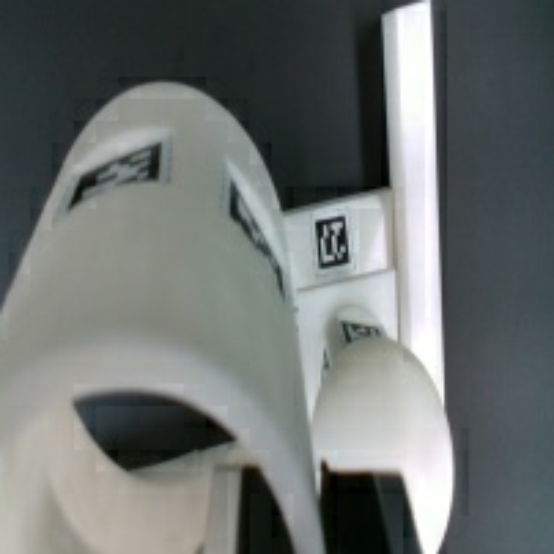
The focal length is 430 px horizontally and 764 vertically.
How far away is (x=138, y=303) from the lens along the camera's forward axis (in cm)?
6.2

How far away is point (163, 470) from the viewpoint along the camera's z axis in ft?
1.03

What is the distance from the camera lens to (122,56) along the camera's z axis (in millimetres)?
280

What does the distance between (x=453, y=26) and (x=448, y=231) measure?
0.08 meters

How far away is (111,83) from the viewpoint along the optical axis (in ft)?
0.92

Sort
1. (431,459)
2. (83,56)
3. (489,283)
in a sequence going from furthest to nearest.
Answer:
1. (489,283)
2. (83,56)
3. (431,459)

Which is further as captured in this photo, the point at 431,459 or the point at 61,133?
the point at 61,133

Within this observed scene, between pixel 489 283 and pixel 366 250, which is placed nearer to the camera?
pixel 366 250

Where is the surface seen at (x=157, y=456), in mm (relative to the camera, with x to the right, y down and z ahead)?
(-88, 75, 321)

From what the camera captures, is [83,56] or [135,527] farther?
[83,56]

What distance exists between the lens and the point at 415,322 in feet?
0.92

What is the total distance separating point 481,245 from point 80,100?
278mm

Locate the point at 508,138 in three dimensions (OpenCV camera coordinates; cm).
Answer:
(15.8, -5.3, 29.7)

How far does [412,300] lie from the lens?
0.914 feet

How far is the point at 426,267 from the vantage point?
27.5cm

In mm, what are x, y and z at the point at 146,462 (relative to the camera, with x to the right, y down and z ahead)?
(-96, 77, 321)

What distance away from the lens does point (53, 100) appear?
0.925 feet

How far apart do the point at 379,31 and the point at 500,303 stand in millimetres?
141

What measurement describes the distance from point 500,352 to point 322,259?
0.473 ft

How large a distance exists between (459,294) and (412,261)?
60 millimetres

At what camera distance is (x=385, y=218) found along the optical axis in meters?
0.29

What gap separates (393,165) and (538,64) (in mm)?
107

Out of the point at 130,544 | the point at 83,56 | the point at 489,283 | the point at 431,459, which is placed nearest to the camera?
the point at 130,544
